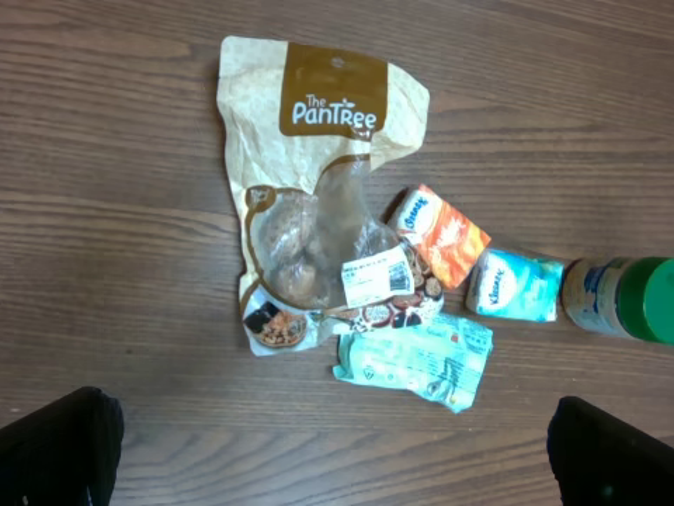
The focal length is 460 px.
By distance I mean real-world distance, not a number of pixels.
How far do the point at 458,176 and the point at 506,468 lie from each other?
25.6 cm

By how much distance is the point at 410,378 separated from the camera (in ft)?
1.144

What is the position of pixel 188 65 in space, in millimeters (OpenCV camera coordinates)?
(-108, -137, 331)

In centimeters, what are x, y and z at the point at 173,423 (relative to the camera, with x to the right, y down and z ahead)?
(-11.8, 12.3, 32.6)

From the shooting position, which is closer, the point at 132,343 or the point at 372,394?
the point at 132,343

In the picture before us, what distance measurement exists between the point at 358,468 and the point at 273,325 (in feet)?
0.465

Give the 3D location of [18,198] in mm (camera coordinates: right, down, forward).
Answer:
(-214, -36, 301)

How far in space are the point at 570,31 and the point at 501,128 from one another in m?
0.122

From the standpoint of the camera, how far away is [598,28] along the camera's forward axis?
0.430 m

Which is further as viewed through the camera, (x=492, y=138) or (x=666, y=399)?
(x=666, y=399)

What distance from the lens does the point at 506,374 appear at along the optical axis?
0.397 m

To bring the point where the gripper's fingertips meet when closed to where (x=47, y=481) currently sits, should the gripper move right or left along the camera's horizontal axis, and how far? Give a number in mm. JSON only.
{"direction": "left", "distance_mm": 47}

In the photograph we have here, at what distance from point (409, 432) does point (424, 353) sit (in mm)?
74

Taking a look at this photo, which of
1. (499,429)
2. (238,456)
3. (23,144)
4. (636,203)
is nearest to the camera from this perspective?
(23,144)

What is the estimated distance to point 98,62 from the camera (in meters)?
0.315

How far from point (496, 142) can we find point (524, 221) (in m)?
0.073

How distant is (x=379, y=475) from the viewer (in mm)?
366

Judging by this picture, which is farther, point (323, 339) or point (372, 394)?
point (372, 394)

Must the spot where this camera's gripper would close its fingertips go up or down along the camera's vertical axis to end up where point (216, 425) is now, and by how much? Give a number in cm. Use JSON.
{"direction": "down", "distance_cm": 9.3}

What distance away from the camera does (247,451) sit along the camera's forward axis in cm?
34.0

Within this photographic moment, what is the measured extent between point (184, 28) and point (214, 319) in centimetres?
21.4

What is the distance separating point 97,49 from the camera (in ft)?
1.032

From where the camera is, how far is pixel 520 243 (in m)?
0.403

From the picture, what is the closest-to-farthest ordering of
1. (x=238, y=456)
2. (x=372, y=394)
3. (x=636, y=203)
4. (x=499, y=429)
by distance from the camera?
(x=238, y=456), (x=372, y=394), (x=499, y=429), (x=636, y=203)

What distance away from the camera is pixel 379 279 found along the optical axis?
0.310m

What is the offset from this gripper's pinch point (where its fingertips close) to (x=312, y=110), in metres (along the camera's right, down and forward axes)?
(-0.013, -0.124, 0.192)

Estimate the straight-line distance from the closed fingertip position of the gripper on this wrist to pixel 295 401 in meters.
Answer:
0.268
